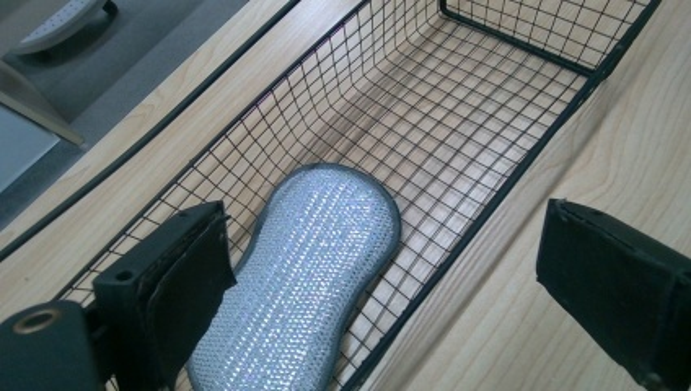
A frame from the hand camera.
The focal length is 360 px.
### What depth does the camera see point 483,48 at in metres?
0.286 metres

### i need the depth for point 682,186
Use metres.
0.215 metres

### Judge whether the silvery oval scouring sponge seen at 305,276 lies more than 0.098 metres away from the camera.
Yes

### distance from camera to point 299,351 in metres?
0.208 metres

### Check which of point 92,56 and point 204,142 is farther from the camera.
Point 92,56

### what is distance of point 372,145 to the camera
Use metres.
0.273 metres

